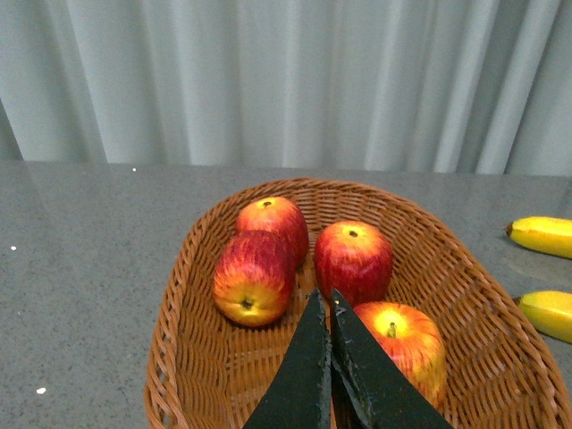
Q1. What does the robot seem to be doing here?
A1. Possibly picking or placing fruit

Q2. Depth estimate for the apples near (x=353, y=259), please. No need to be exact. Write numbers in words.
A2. Two hundred eighty-seven millimetres.

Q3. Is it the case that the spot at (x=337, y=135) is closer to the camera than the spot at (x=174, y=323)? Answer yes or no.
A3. No.

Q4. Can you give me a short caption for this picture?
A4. Gripper over a wicker basket

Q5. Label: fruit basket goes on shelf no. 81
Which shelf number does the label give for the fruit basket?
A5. The label says the fruit basket goes on shelf no. 81.

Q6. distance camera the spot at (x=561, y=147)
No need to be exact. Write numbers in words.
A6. Five hundred eighty-seven millimetres.

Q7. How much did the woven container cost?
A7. Can't tell from the photo

